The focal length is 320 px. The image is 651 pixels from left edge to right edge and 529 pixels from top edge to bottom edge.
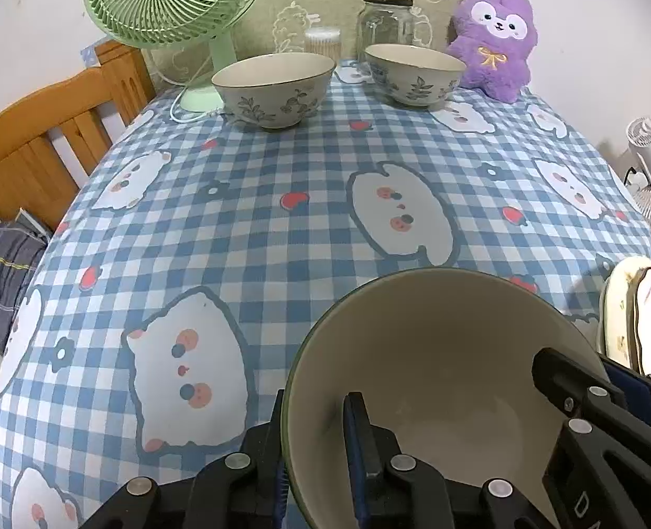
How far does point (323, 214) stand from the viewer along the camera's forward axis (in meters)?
0.239

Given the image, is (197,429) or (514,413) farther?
(197,429)

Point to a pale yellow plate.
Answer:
[616, 317]

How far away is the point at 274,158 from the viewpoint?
289mm

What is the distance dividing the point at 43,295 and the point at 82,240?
63 millimetres

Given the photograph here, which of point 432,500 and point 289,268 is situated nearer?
point 432,500

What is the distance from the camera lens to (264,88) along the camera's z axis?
0.249 metres

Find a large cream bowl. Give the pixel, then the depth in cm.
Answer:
(434, 364), 13.5 cm

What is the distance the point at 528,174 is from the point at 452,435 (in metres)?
0.284

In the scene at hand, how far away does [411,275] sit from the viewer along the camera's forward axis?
126mm

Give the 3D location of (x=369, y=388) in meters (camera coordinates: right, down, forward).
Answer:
(0.019, 0.051, 0.126)

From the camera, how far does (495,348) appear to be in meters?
0.128

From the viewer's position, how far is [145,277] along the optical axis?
0.685 ft

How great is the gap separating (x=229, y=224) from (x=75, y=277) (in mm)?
145

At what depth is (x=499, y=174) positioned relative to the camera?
10.90 inches

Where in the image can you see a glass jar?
(384, 23)

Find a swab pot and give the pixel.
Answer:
(323, 41)

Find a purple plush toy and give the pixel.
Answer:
(495, 44)

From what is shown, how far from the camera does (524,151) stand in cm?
30.7

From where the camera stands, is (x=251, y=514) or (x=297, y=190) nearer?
(x=251, y=514)

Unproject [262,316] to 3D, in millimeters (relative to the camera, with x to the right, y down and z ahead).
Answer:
(-37, 31, 187)

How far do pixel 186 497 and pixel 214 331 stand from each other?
128 millimetres

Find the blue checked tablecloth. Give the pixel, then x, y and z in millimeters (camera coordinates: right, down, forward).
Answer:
(261, 212), at (-49, -41, 243)
